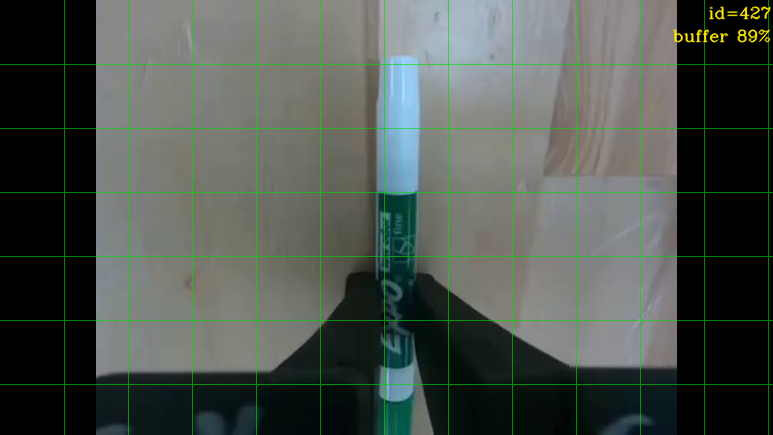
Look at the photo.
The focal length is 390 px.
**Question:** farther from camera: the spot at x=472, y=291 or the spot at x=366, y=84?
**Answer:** the spot at x=472, y=291

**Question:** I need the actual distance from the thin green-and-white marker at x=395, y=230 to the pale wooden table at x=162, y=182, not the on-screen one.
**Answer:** 5.4 centimeters

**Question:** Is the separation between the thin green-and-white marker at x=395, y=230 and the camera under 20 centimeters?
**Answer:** yes

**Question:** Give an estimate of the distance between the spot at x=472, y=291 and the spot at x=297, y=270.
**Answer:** 4.8 centimeters

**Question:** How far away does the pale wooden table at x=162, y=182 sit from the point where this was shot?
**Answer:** 8.6 centimeters

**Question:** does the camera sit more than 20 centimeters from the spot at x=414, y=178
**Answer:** no

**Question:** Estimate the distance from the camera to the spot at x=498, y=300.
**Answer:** 11.1 centimeters

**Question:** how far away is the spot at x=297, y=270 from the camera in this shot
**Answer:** 9.9 centimeters

